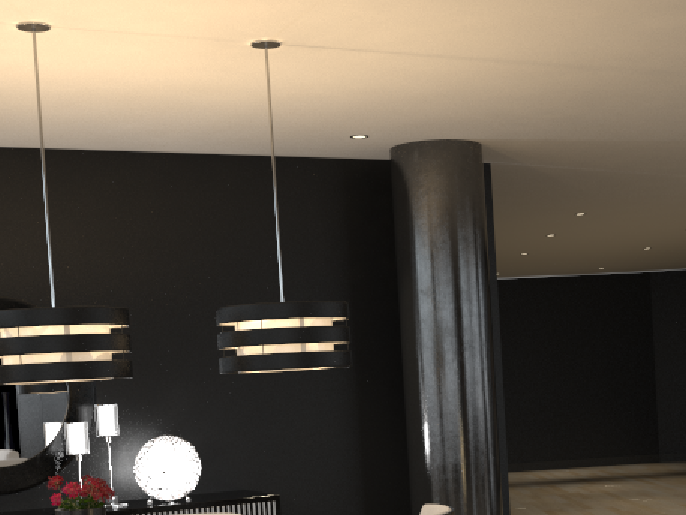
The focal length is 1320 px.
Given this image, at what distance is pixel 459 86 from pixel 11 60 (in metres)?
2.03

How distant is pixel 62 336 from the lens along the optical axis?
4860 millimetres

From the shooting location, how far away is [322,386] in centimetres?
808

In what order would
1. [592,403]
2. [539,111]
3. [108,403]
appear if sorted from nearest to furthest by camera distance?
[539,111] → [108,403] → [592,403]

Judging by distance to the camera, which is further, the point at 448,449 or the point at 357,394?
the point at 357,394

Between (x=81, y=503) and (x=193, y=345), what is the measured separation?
9.21 feet

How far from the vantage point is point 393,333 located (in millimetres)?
8301

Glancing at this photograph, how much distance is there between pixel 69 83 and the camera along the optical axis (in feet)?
20.2

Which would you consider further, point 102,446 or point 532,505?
point 532,505

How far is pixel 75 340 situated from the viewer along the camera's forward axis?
488 cm

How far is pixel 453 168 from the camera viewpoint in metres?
7.81

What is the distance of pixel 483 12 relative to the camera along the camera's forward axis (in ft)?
17.1

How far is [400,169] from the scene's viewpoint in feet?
26.0

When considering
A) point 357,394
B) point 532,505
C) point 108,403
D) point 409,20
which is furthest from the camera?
point 532,505

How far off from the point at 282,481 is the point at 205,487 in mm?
467

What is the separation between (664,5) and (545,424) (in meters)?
13.8

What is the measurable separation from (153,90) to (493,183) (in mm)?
3800

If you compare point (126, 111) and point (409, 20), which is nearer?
point (409, 20)

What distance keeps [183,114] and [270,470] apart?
7.34 feet

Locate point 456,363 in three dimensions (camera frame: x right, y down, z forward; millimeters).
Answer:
(655, 610, 7690)

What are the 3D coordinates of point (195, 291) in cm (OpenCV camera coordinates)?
(-85, 20, 785)

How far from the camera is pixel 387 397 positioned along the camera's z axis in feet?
27.0

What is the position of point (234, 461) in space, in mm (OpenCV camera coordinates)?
(-641, 1202, 7816)
